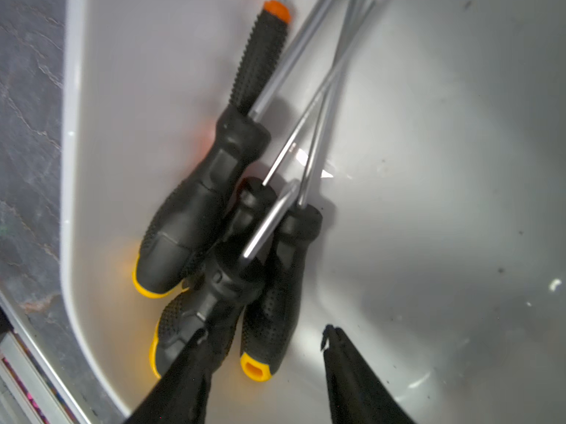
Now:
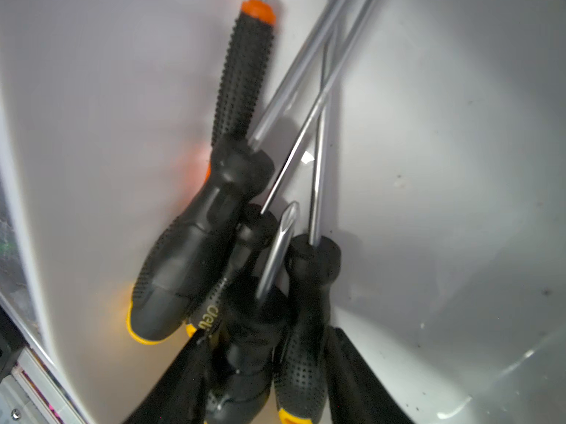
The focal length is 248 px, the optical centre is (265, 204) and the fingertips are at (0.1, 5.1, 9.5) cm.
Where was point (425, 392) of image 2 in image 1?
[395, 366]
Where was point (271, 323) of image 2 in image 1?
[250, 282]
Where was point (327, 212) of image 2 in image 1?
[315, 184]
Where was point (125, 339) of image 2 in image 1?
[128, 292]
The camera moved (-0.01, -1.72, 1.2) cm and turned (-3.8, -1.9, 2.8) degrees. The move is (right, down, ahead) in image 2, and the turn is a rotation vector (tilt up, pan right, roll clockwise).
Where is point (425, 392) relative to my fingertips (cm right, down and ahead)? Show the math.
In image 1: (395, 366)
Lens distortion: small
With the camera's turn undone = (395, 366) rotated by (3.8, 1.9, -2.8) degrees = (408, 340)
Shift in y = 340 − 392 = -52 px
Pixels from centre = 340 − 204 = 136 px
Depth = (focal length × move down − pixels from centre × move ahead) ÷ shift = (248 × (-1.72) − 136 × 1.2) ÷ (-52) = (-426.56 − 163.2) ÷ (-52) = -589.76 ÷ (-52) = 11.3 cm
Right of the camera ≈ 7.3 cm
Down from the camera ≈ 8.0 cm
From the fingertips = (right, down, depth) − fingertips = (7.3, 8.0, 11.3) − (0.1, 5.1, 9.5) = (7.2, 2.9, 1.8) cm
Between the fingers? no
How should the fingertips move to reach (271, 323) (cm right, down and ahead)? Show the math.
In image 1: (250, 282)
Lens distortion: small
With the camera's turn undone = (250, 282) rotated by (3.8, 1.9, -2.8) degrees = (262, 265)
Shift in y = 265 − 323 = -58 px
Pixels from centre = 265 − 204 = 61 px
Depth = (focal length × move down − pixels from centre × move ahead) ÷ shift = (248 × (-1.72) − 61 × 1.2) ÷ (-58) = (-426.56 − 73.2) ÷ (-58) = -499.76 ÷ (-58) = 8.6 cm
Right of the camera ≈ 0.2 cm
Down from the camera ≈ 3.9 cm
From the fingertips = (right, down, depth) − fingertips = (0.2, 3.9, 8.6) − (0.1, 5.1, 9.5) = (0.1, -1.2, -0.9) cm
Between the fingers? maybe
